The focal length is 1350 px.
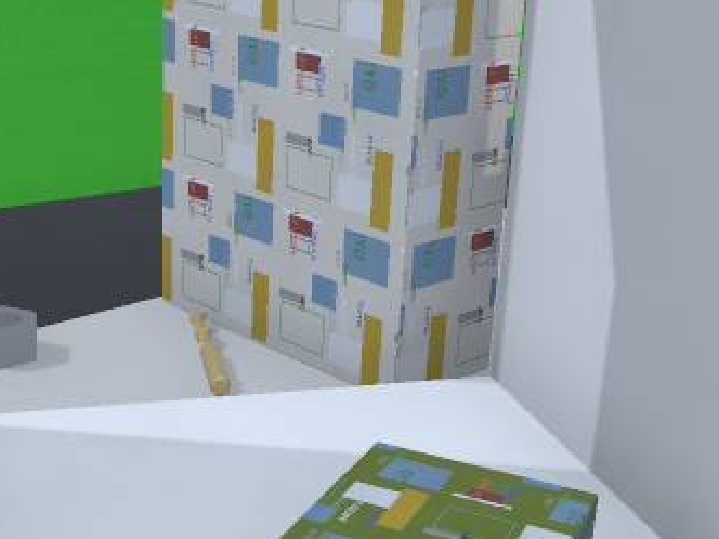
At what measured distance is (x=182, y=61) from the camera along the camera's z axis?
0.64m

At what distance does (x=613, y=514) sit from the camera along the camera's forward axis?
1.545 feet

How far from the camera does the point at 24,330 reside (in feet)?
1.94

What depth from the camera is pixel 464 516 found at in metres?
0.41

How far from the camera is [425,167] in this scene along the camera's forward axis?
552mm

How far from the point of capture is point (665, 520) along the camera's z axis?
453 mm

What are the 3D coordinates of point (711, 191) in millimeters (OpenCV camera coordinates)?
(108, -24, 420)

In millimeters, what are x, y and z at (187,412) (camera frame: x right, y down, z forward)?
(-68, 57, 529)

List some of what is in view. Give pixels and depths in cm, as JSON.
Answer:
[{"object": "box", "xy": [341, 96], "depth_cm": 56.6}, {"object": "nut", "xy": [1, 336], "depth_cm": 58.4}]

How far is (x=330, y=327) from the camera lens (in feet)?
1.96

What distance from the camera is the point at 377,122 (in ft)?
1.82

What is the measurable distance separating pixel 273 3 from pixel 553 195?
0.15m
